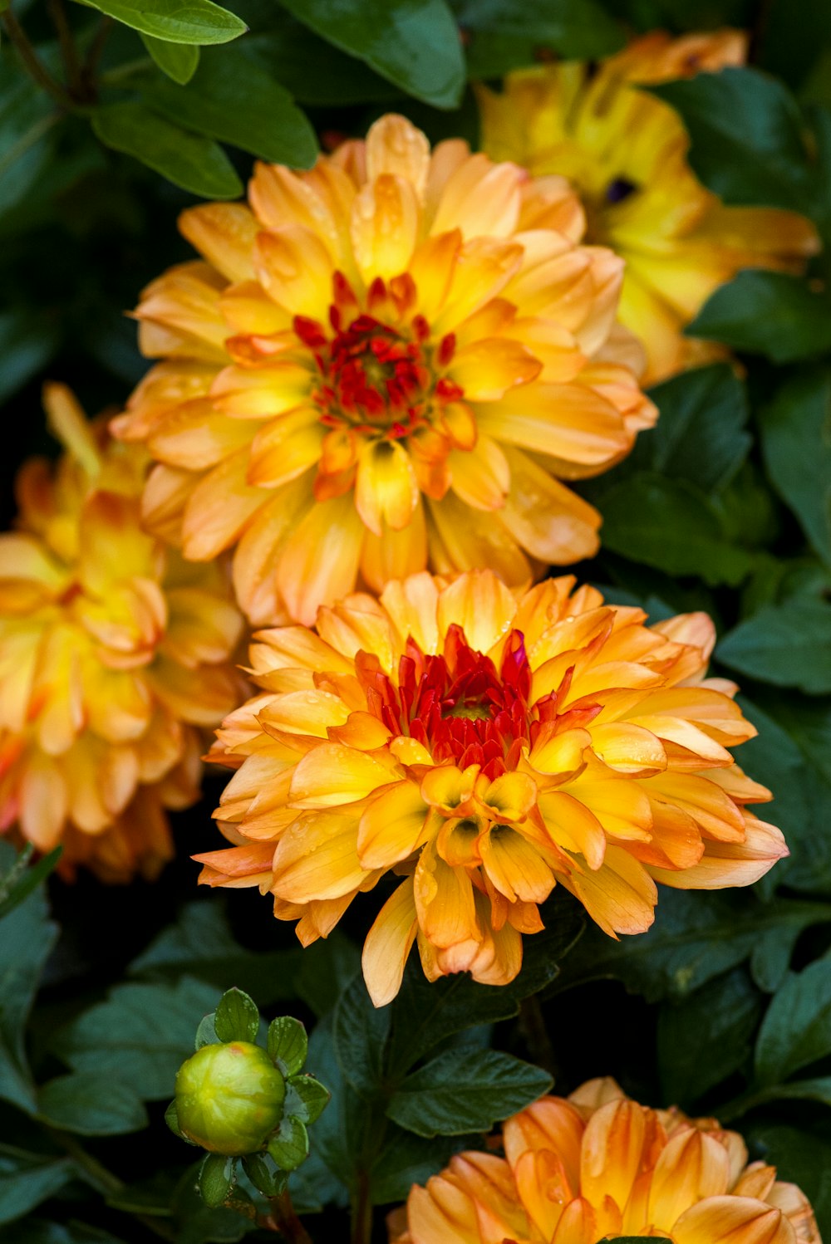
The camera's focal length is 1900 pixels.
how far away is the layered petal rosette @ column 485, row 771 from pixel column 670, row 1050 10.1 cm.
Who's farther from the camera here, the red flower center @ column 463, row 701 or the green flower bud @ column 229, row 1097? The red flower center.
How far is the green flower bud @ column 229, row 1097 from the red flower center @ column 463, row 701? 9.3 cm.
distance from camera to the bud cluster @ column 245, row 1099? 31.7 cm.
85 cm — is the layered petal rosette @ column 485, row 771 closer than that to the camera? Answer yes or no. Yes.
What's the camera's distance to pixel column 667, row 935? 41.2 cm.
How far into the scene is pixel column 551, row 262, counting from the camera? 42.3 cm.
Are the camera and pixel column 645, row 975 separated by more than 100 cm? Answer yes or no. No.
